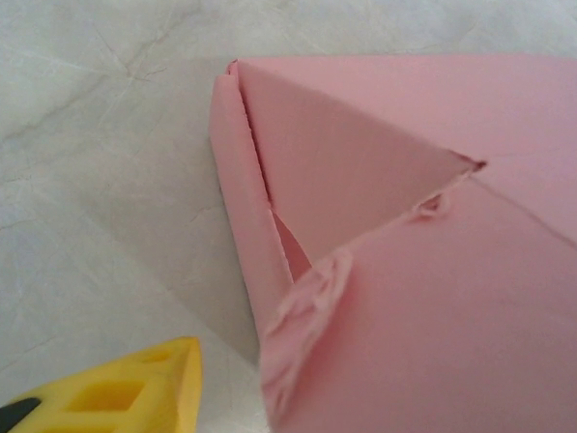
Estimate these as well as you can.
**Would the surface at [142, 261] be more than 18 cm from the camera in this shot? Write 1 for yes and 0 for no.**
0

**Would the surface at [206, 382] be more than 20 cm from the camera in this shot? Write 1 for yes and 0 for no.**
0

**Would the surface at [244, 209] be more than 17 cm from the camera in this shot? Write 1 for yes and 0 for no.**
0

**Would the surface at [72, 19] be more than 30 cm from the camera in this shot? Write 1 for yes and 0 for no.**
0

